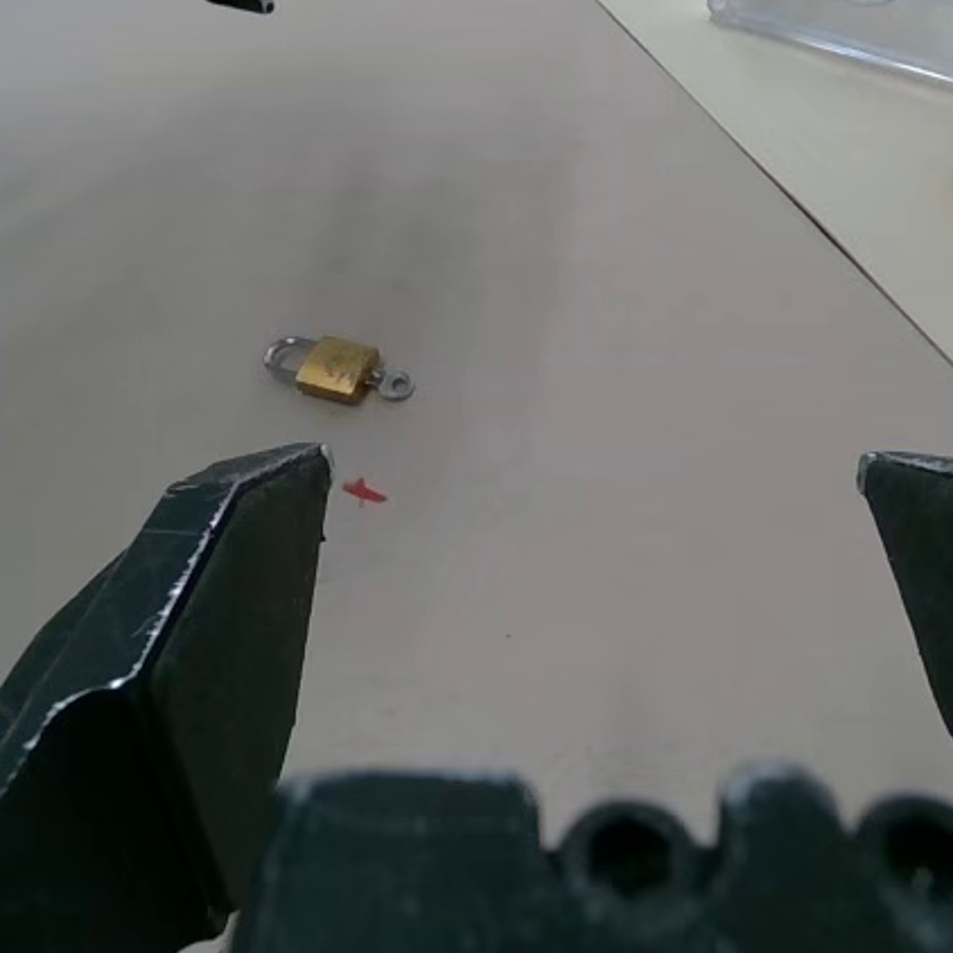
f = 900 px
- Before I go further, how long is the small brass padlock? Roughly is fine. Don't use digits.
- six centimetres
- Tell me how far into the scene the small brass padlock sits, measured from the camera. Roughly is fine. Don't use digits.
- thirty-one centimetres
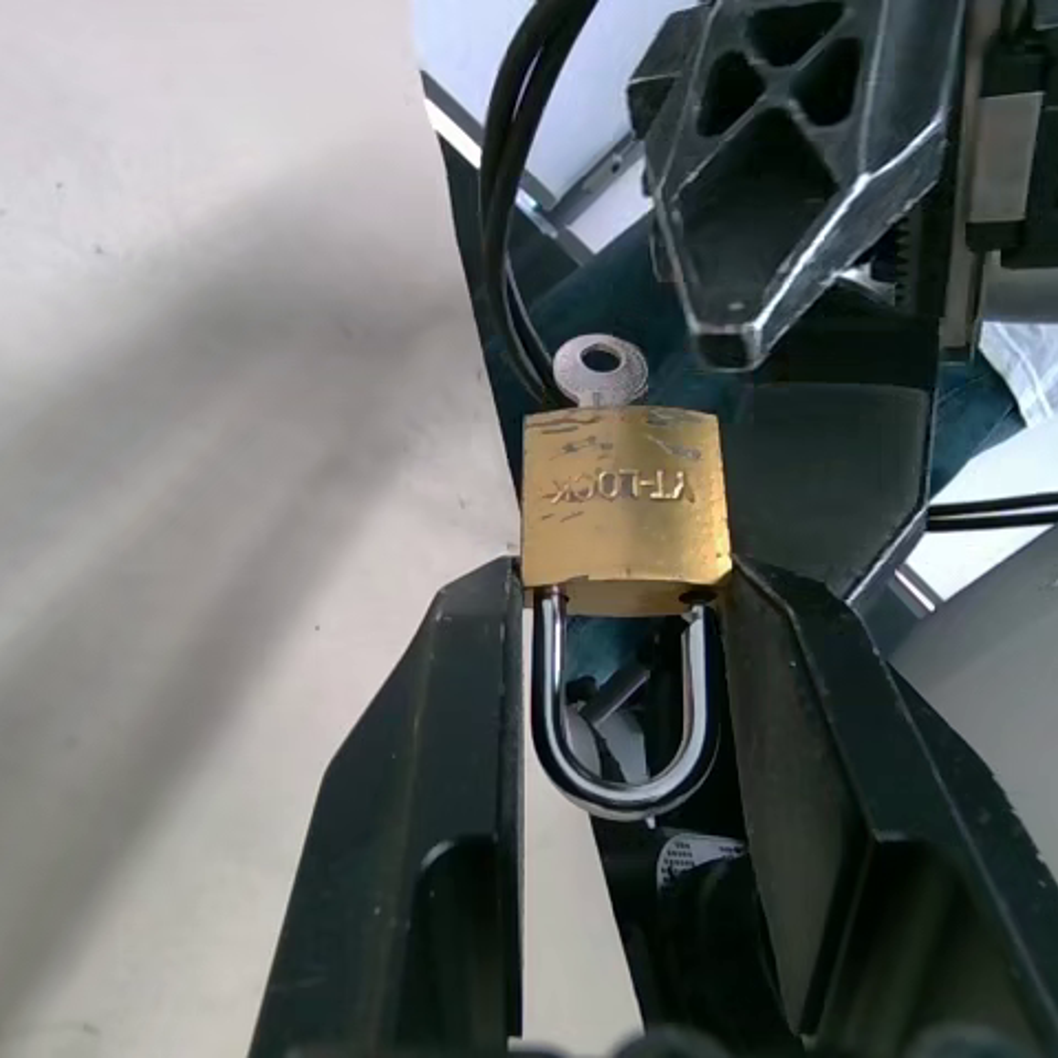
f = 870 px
- Tell me how far into the scene the brass padlock sits, measured from the camera. Roughly is fine. Don't use digits.
- ten centimetres
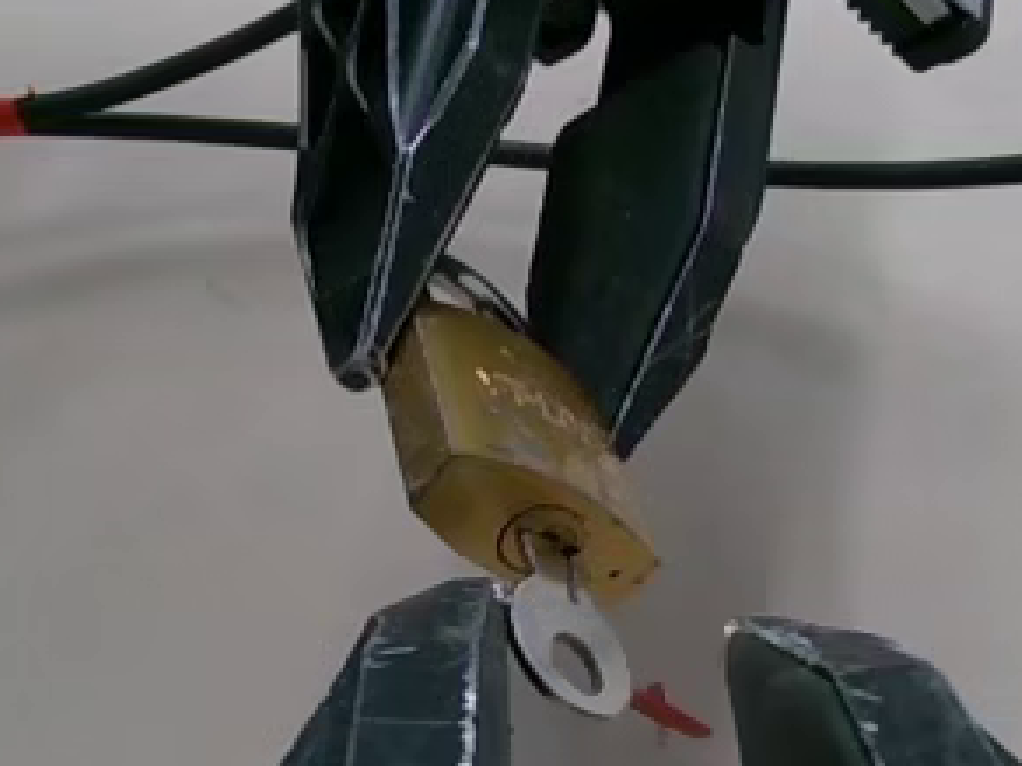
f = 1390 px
- Tell me how far into the scene the brass padlock sits, measured from the camera. Roughly is fine. Don't use digits.
- twelve centimetres
